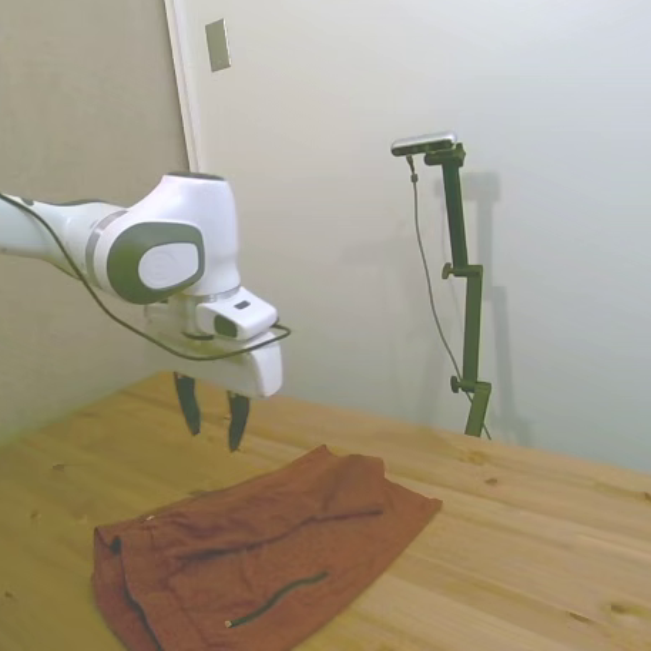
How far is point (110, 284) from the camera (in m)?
0.555
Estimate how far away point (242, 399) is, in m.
0.688
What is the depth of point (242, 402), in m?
0.691
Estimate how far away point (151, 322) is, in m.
0.728
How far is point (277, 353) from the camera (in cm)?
64.2
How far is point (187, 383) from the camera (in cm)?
73.3
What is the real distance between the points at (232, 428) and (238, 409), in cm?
3.1
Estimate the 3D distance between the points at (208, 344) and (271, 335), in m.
0.082
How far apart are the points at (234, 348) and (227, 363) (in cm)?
2.7
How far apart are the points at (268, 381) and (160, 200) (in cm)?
23.2
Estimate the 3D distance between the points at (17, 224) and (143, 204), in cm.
13.2
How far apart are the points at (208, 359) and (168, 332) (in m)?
0.072
